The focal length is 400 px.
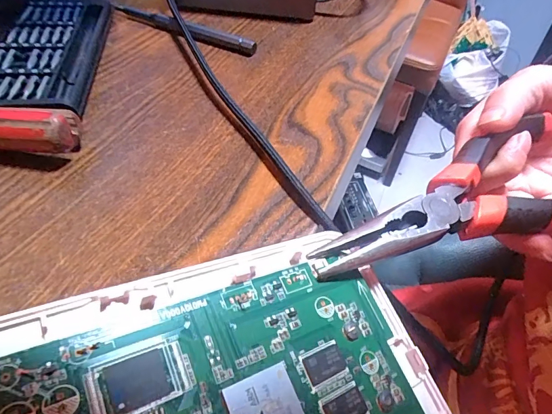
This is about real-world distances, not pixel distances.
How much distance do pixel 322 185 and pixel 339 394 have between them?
124mm

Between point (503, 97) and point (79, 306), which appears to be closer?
point (79, 306)

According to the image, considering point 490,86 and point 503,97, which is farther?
point 490,86

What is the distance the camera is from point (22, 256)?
182 mm

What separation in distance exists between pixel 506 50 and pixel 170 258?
4.926 feet

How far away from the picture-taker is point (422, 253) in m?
0.429

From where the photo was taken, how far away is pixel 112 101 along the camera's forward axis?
0.264m

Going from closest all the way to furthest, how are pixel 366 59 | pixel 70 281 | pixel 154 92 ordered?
1. pixel 70 281
2. pixel 154 92
3. pixel 366 59

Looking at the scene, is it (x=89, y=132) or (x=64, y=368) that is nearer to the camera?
(x=64, y=368)

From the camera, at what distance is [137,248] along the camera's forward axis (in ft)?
0.618

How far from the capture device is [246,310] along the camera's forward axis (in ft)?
0.401

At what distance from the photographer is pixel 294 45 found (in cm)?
33.0

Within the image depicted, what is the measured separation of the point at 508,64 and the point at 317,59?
1.330 m

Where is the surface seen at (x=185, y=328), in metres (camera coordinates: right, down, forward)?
(-0.024, 0.033, 0.113)

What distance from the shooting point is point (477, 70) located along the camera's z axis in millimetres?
1311

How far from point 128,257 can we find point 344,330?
0.344 ft

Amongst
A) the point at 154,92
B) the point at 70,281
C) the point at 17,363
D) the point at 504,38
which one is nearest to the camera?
the point at 17,363

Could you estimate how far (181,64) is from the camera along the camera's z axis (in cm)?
29.9

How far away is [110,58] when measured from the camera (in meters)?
0.296

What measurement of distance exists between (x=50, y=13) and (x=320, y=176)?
0.250 metres

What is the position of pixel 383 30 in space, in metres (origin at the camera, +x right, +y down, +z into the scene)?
(0.101, -0.166, 0.363)

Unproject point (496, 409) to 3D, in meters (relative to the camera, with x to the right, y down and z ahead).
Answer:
(0.133, 0.122, 0.235)

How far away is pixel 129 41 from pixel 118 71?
0.043 m
